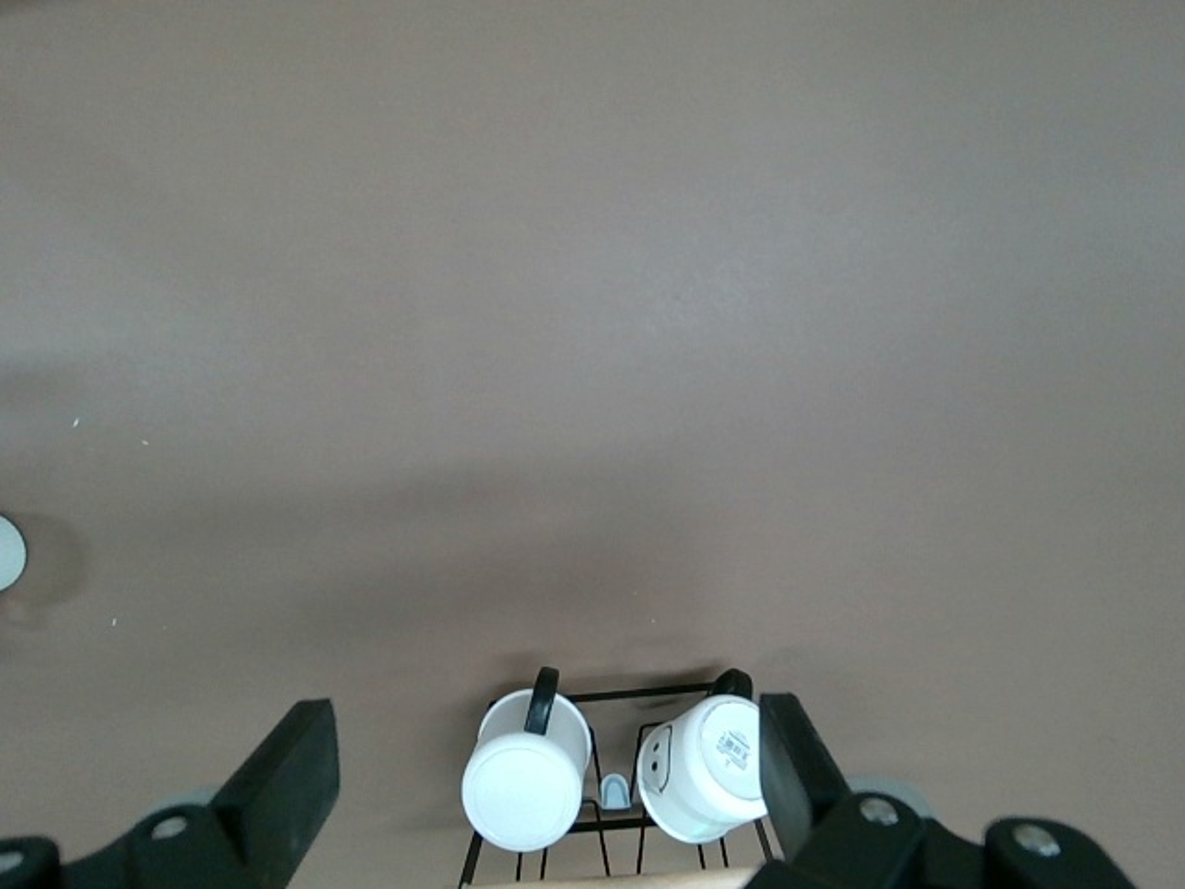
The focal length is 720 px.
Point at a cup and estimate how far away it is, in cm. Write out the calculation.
Position in the image: (524, 773)
Edges: (479, 741), (582, 777)
Size in the image = √((582 − 479)² + (777 − 741)²) = 109 px
Real size ≈ 8.0 cm
Distance = focal length × real size ÷ size in the image = 720 × 8.0 ÷ 109 = 52.8 cm
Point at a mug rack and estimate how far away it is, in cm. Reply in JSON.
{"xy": [611, 823], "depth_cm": 63.3}
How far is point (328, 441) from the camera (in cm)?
63.2
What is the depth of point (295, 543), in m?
0.644
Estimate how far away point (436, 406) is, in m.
0.626
